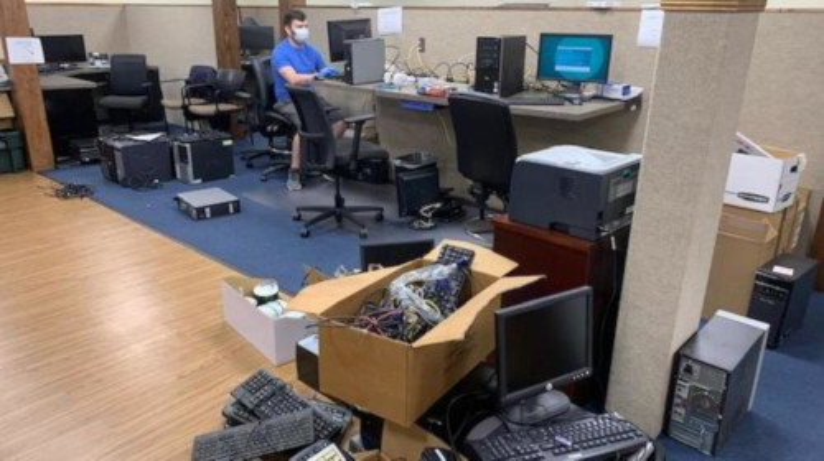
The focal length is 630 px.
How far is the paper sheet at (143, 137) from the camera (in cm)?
539.1
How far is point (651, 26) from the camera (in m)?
3.744
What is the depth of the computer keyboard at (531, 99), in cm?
389.6
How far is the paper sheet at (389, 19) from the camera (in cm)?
512.9
